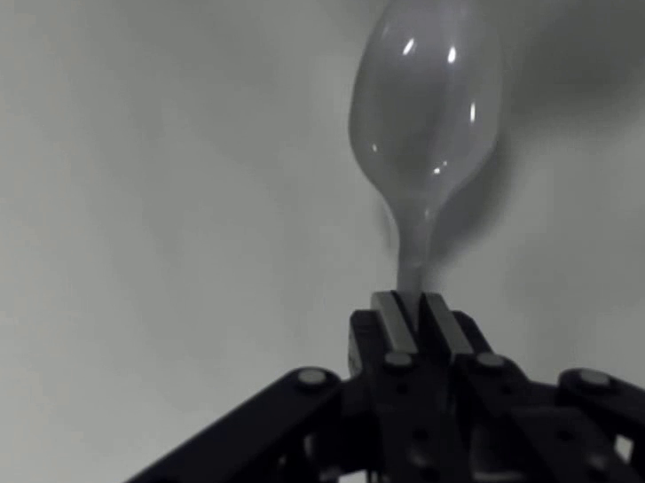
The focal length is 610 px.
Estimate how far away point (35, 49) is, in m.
0.179
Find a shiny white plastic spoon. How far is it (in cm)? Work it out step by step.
Pixel: (426, 105)
Opposite edges: (350, 138), (488, 157)
Span in the image = sqrt((488 - 350)**2 + (157 - 138)**2) = 139 px
Physical span ~ 3.7 cm
Distance from the camera = focal length * physical span / span in the image = 610 * 3.7 / 139 = 16.2 cm
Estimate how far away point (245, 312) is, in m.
0.196
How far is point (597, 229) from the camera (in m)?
0.175
